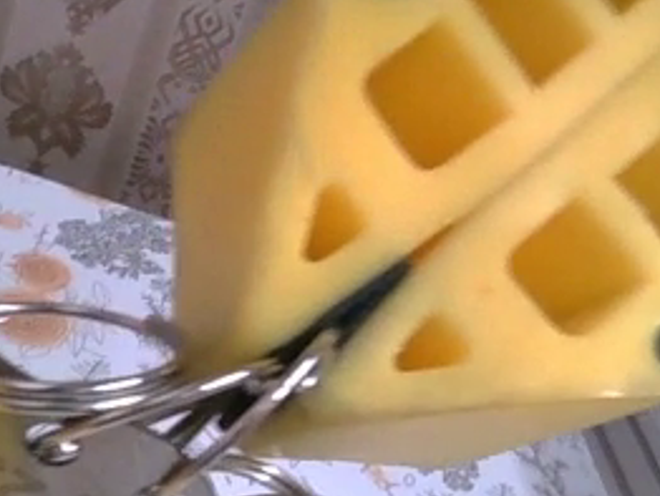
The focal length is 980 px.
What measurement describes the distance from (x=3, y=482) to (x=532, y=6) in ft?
0.21

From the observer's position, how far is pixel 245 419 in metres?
0.08

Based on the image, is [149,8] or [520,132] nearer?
[520,132]

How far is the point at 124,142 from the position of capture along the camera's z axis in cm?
60.3

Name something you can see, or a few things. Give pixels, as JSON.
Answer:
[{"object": "wire rings", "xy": [227, 431]}]

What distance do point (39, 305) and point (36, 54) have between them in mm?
209

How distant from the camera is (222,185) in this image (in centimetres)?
9.0

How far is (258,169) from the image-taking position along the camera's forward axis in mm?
85

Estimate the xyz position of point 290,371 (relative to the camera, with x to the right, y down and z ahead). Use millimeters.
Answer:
(-3, 10, 79)

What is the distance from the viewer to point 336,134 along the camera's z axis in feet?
0.27

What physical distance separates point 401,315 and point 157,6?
513 millimetres

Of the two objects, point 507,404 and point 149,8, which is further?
point 149,8

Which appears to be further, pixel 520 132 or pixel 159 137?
pixel 159 137

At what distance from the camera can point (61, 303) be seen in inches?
17.77

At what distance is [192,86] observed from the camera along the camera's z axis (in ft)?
1.94

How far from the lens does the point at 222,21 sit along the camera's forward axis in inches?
22.50

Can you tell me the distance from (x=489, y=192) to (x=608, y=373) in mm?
19

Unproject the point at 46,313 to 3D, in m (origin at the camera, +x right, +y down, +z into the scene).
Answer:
(-0.125, 0.029, 0.423)
